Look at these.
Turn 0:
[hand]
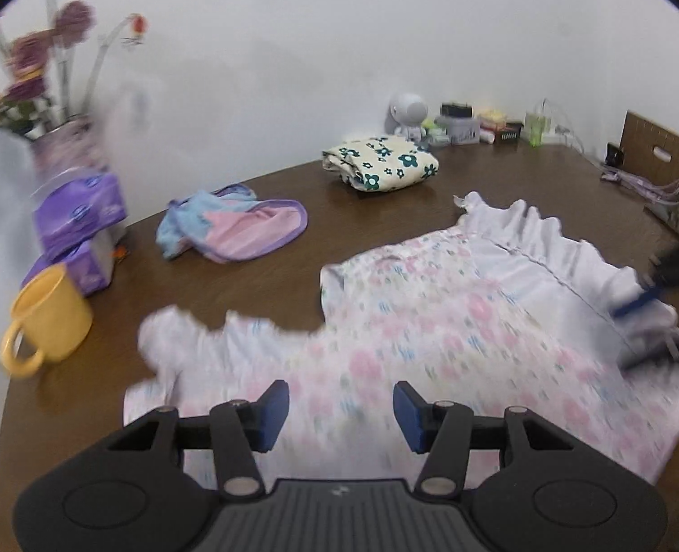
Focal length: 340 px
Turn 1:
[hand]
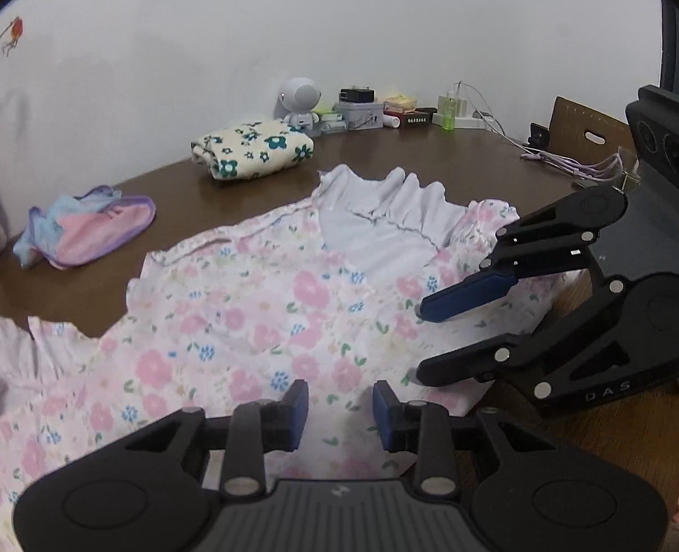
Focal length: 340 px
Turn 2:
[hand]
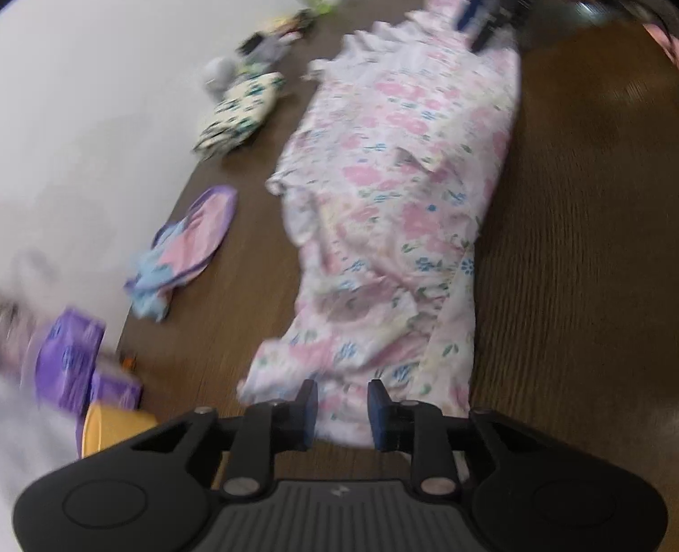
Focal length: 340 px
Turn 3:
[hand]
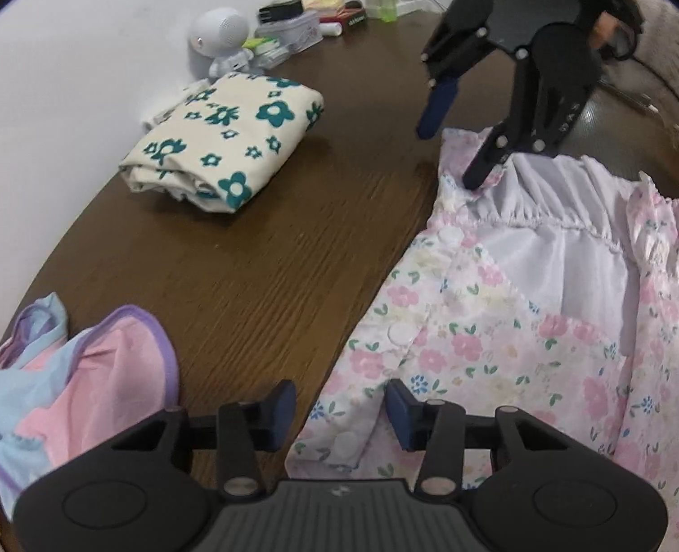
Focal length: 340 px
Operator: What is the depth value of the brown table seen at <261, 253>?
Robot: 228 mm
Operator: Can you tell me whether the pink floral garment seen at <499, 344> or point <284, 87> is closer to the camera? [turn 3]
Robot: the pink floral garment seen at <499, 344>
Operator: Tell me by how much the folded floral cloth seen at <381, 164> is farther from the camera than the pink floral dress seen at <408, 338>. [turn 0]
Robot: 233 mm
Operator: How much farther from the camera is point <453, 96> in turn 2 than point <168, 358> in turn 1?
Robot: 73 mm
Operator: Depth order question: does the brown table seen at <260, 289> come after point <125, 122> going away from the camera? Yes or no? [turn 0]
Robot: no
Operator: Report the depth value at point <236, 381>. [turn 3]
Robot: 178 mm
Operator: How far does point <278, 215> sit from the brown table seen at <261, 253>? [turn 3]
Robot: 37 mm
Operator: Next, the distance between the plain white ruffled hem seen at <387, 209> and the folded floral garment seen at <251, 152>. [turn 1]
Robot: 210 mm
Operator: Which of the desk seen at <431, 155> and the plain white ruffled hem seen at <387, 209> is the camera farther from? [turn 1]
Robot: the desk
